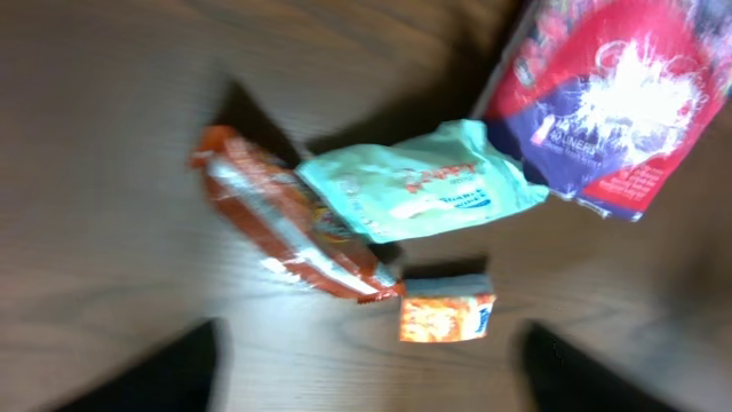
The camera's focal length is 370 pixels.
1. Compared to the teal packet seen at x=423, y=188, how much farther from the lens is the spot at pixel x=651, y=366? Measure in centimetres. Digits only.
23.5
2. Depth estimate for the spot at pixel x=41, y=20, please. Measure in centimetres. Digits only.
18.1
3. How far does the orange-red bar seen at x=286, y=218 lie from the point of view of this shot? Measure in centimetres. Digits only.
22.6
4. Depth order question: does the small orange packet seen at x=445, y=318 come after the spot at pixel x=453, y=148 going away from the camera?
Yes
